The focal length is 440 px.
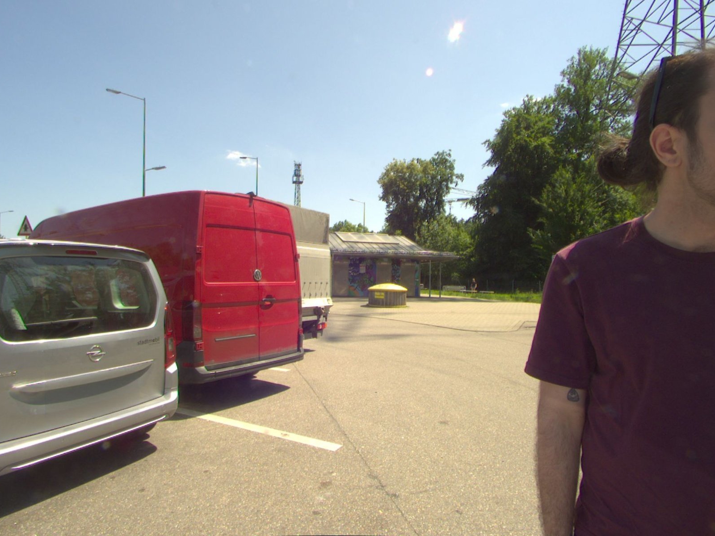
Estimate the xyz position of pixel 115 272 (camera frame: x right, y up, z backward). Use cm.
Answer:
(-199, -3, -348)

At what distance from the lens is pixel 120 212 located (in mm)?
5730

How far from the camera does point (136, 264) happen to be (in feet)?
12.0

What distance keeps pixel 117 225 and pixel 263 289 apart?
2.20 m

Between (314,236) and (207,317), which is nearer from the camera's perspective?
(207,317)

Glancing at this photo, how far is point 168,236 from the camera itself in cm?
509

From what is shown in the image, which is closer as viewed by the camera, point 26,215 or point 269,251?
point 269,251

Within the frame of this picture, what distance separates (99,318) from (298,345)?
3.21m

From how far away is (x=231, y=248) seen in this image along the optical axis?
5.18 meters

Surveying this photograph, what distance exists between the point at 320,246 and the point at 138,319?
588cm

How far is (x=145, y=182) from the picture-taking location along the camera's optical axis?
26527 mm

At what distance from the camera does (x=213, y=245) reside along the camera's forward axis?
496cm

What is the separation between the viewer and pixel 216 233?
16.4 ft

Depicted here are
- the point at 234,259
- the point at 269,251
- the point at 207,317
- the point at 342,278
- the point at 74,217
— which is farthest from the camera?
the point at 342,278

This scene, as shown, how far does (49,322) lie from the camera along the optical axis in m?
2.91

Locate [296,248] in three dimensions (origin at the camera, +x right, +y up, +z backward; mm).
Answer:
(-885, 263, -6179)

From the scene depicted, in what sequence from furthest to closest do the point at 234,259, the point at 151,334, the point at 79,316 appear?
1. the point at 234,259
2. the point at 151,334
3. the point at 79,316

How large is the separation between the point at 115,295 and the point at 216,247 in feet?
5.37

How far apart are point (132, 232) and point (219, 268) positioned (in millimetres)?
1449

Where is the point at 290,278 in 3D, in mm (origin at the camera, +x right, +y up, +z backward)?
(-952, -149, -6048)

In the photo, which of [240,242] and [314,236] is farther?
[314,236]

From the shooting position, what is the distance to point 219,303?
496cm

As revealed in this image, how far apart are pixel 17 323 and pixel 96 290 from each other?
1.14 metres
